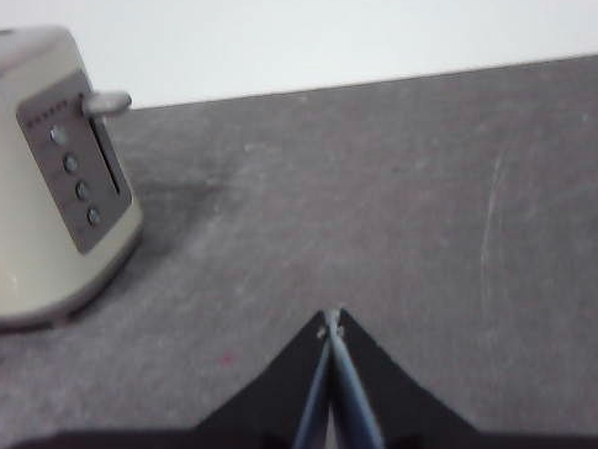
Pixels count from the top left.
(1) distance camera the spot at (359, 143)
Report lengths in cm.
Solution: 58.1 centimeters.
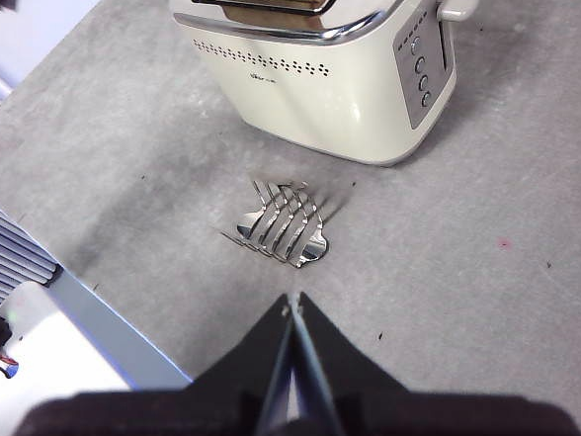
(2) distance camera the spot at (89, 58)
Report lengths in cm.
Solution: 82.1 centimeters.
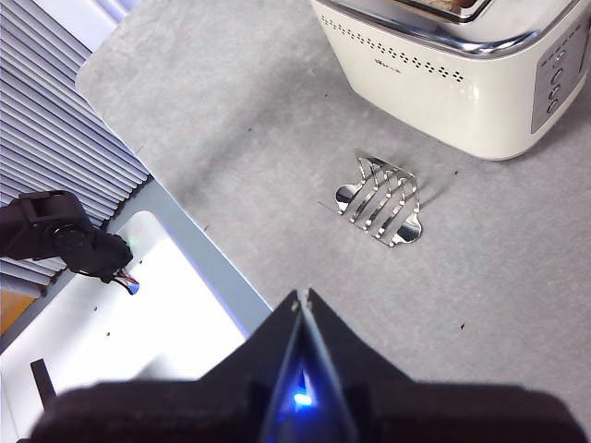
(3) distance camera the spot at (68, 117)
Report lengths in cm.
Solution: 142.7 centimeters.
